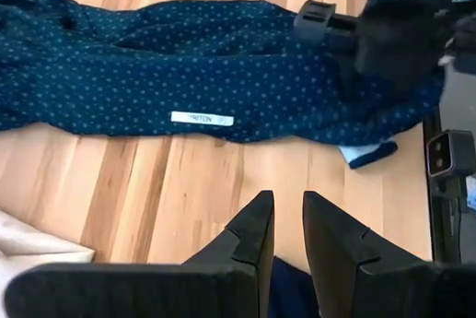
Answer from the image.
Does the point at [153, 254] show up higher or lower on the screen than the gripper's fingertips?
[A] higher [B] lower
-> B
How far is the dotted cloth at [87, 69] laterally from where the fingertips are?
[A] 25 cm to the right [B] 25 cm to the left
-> B
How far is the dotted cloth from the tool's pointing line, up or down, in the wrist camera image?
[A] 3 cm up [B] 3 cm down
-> A
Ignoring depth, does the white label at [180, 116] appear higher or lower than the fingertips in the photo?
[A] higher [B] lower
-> A
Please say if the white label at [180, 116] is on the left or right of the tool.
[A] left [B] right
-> A
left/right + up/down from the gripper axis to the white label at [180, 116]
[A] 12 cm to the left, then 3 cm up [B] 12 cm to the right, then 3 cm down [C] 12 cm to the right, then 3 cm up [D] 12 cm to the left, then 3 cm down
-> D
